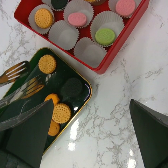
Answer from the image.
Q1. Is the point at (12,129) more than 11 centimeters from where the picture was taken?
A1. No

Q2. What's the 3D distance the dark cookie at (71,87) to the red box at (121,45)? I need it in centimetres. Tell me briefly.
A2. approx 14.8 centimeters

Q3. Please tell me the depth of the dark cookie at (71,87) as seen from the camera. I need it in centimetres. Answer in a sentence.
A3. That's 32.3 centimeters.

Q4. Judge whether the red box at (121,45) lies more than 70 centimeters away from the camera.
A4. No

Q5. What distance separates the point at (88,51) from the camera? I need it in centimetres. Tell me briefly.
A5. Close to 32.4 centimeters.

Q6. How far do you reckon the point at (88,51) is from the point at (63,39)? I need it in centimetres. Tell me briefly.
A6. Looks like 7.1 centimeters.

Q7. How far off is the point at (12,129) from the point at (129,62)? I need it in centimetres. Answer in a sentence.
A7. They're about 27.8 centimeters apart.

